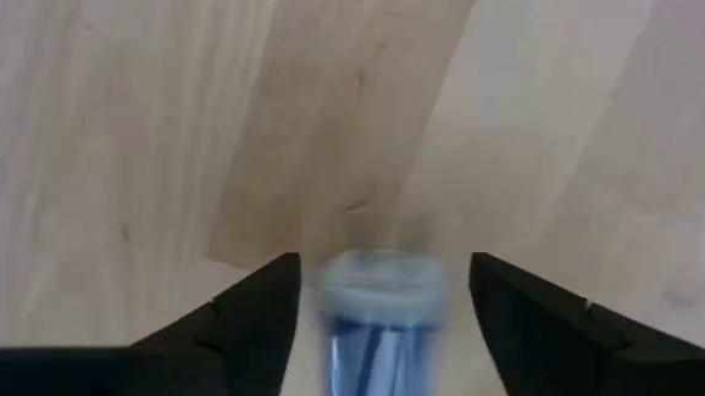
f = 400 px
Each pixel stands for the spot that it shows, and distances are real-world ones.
**How far is it from the spot at x=256, y=377 over to the spot at x=610, y=183?**
Around 11.3 cm

**The spot at x=610, y=183 is how far from the camera?**
Around 12.0 cm

**distance the spot at x=704, y=129 and the spot at x=503, y=182**
Around 6.2 cm

**How much farther away does the spot at x=645, y=27 sit than the spot at x=256, y=377?**
Around 3.9 cm

**What is the direct line distance between the spot at x=211, y=88 and the spot at x=183, y=77?**
Around 0.8 cm

**Depth to the spot at x=183, y=77, please.**
Around 10.4 cm

**does the spot at x=211, y=88 sit further than 5 cm away from the lens**
Yes

